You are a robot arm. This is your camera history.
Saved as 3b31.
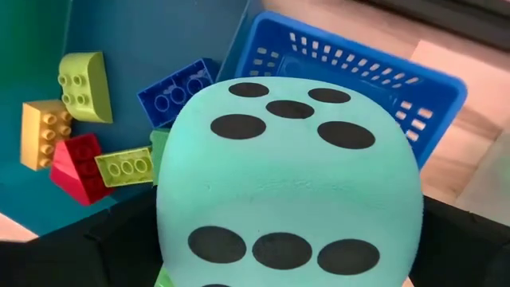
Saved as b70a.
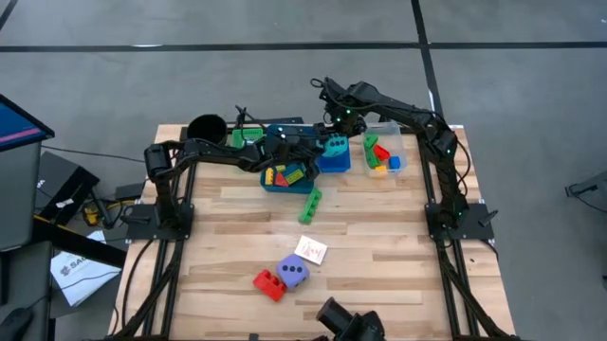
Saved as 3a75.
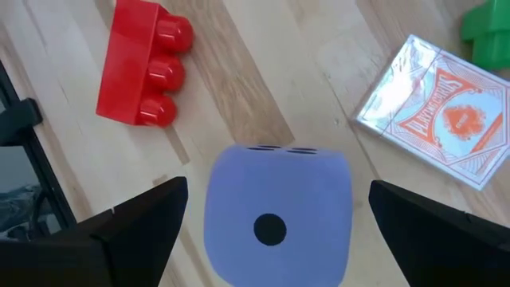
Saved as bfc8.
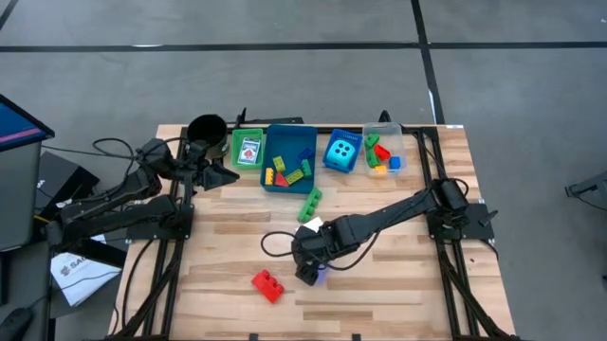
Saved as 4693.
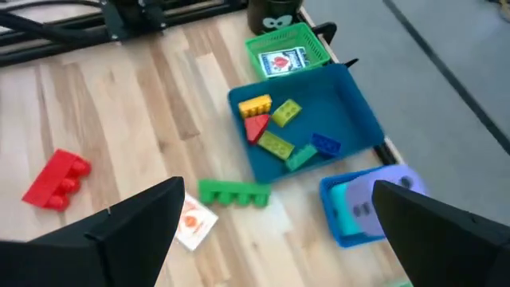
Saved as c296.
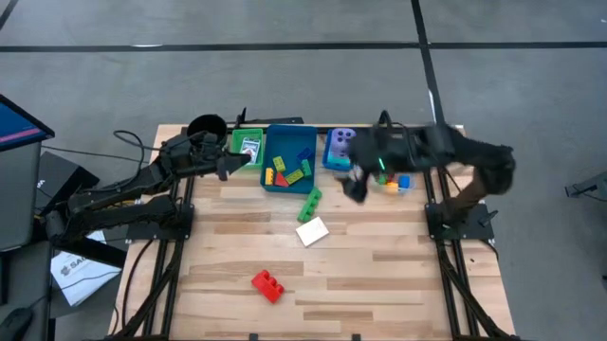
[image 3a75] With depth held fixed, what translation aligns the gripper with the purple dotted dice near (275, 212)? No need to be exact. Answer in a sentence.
Getting the TCP in line with the purple dotted dice near (275, 212) takes 0 cm left and 2 cm down.
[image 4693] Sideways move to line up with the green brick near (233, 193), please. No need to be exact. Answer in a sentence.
With respect to the gripper tips, the lateral displacement of the green brick near (233, 193) is 5 cm left.
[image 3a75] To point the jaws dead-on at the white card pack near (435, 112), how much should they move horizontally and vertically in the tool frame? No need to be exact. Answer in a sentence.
Centering the claw on the white card pack near (435, 112) means moving it 11 cm right and 2 cm up.
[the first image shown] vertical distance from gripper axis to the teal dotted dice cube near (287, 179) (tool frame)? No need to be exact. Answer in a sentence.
On the wrist cam picture, the teal dotted dice cube near (287, 179) is away from where the fingers aim, vertically, by 2 cm up.
